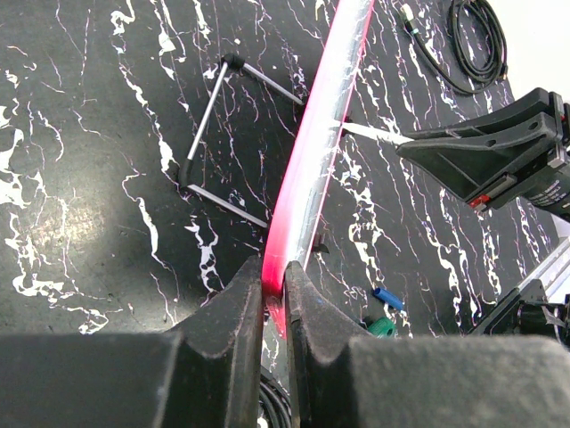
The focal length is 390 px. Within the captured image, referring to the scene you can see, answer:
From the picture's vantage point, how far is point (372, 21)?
21.30 inches

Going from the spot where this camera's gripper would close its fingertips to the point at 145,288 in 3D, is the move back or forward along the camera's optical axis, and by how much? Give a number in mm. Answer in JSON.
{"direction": "forward", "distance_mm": 165}

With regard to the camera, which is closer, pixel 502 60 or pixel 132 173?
pixel 132 173

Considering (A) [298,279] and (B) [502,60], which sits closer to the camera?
(A) [298,279]

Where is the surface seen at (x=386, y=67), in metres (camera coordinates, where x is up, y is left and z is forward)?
(0.205, -0.141, 0.541)

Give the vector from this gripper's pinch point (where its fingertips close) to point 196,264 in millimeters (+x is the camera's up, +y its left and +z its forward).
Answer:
(-26, 74, 192)

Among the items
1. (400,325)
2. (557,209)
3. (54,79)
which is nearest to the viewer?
(54,79)

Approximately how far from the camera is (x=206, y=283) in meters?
0.344

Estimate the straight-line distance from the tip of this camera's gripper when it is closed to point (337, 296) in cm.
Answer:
29.4

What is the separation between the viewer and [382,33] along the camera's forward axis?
55.0cm

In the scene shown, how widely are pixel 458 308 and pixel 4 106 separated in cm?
56.9

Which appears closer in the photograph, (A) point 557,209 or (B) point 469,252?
(A) point 557,209

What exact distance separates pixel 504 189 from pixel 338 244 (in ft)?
0.575

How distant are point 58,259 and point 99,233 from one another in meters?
0.035

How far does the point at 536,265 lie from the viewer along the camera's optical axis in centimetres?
70.5

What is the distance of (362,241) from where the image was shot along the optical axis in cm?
46.2

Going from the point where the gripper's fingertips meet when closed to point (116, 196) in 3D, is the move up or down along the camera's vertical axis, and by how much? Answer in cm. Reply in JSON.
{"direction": "up", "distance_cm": 3.3}

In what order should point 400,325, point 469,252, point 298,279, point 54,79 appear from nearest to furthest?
point 298,279 → point 54,79 → point 400,325 → point 469,252

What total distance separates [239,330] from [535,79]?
88.1cm

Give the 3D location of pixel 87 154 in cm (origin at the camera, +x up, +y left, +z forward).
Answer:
(4.7, 15.8, 30.5)

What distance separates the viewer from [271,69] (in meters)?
0.425

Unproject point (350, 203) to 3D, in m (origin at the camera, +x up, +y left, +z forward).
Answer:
(0.012, -0.078, 0.460)

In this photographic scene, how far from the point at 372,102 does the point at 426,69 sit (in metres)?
0.152

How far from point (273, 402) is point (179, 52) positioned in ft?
1.127

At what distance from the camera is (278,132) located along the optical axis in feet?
1.368

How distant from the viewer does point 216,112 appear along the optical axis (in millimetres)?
378

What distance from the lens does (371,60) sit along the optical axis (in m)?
0.526
